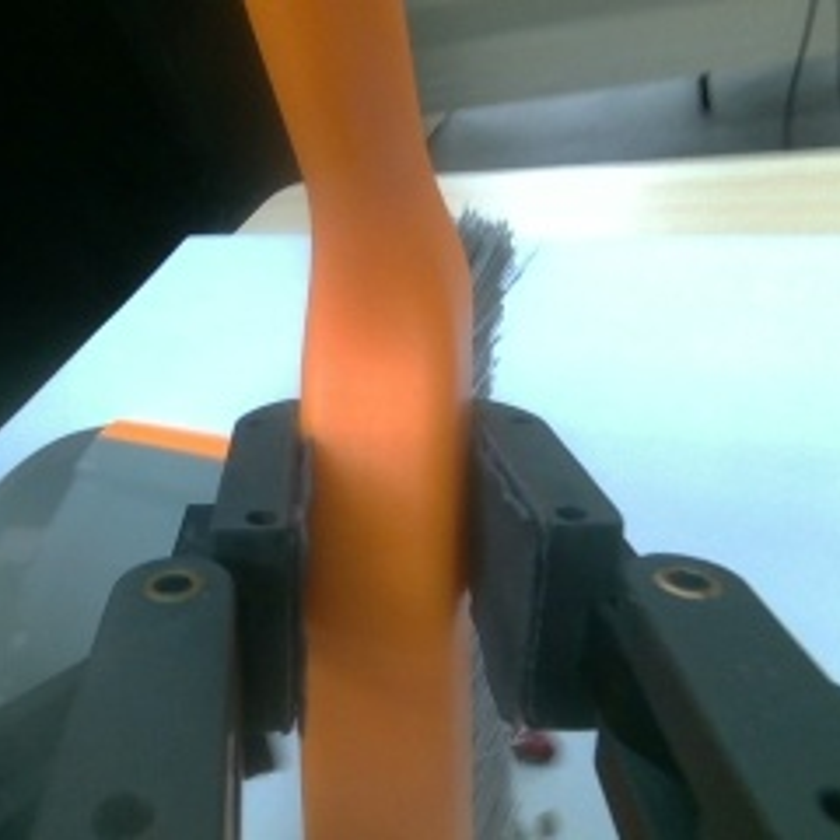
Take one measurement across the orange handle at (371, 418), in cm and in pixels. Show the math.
Physical size ≈ 2.0 cm
Opposite edges: (303, 423), (467, 412)
Size in the image = √((467 − 303)² + (423 − 412)²) = 164 px
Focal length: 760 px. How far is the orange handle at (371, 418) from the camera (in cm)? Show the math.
Depth = focal length × physical size ÷ size in the image = 760 × 2.0 ÷ 164 = 9.3 cm
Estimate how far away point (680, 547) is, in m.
0.231
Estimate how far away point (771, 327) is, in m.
0.278
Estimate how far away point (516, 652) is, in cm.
8.0
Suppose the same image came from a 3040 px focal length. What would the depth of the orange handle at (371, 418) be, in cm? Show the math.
Depth = focal length × physical size ÷ size in the image = 3040 × 2.0 ÷ 164 = 37.1 cm
